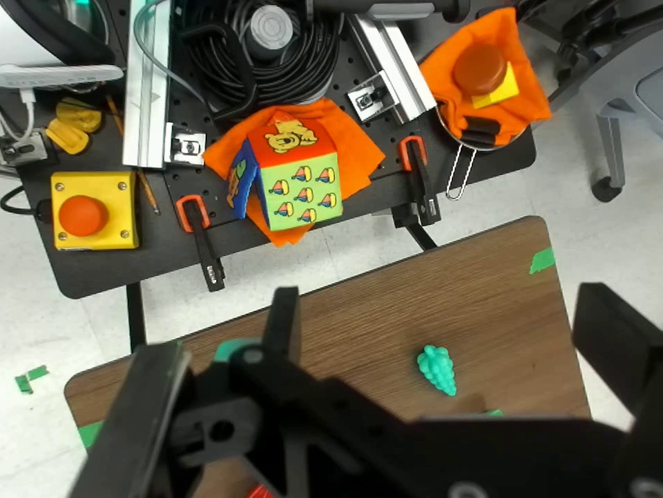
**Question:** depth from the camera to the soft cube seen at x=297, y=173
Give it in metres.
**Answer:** 0.486

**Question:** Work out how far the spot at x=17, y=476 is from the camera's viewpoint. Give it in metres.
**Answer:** 1.199

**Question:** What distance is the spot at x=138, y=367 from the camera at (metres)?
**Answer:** 0.110

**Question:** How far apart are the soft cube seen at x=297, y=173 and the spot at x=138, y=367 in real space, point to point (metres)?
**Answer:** 0.388

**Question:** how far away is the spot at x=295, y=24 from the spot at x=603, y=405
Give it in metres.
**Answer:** 1.523

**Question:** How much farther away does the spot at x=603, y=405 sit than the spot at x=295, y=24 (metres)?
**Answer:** 0.993

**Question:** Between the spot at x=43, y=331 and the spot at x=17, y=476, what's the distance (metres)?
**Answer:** 0.343

